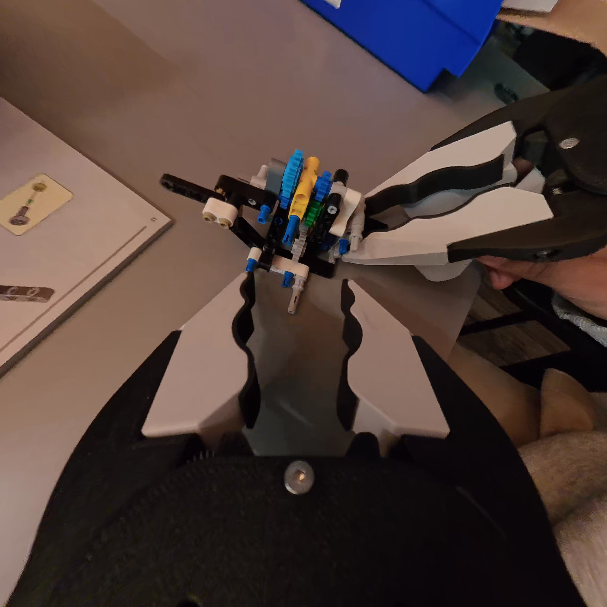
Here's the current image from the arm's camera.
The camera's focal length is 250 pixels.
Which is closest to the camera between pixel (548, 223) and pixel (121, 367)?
Pixel (548, 223).
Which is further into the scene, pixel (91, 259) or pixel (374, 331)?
Pixel (91, 259).
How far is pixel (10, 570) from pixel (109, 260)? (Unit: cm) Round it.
Approximately 14 centimetres.
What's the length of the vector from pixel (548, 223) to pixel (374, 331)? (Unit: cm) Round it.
Approximately 9 centimetres.
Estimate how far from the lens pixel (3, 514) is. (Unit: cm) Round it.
Approximately 10 centimetres.
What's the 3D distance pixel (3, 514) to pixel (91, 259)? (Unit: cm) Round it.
Approximately 12 centimetres.
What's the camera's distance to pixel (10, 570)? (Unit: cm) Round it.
Approximately 10 centimetres.
